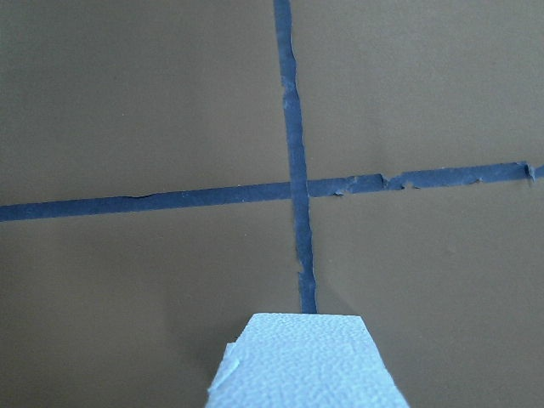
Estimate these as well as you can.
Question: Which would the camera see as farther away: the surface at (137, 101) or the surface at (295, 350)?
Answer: The surface at (137, 101).

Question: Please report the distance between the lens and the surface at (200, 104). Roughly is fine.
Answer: ~24 cm.

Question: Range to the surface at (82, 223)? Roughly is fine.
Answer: ~24 cm.

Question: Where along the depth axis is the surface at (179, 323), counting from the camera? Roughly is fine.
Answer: ~23 cm.

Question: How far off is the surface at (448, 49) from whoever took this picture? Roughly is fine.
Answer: ~23 cm.

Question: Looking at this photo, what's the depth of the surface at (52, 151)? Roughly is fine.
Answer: ~24 cm.

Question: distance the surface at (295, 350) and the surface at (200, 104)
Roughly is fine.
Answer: ~15 cm.

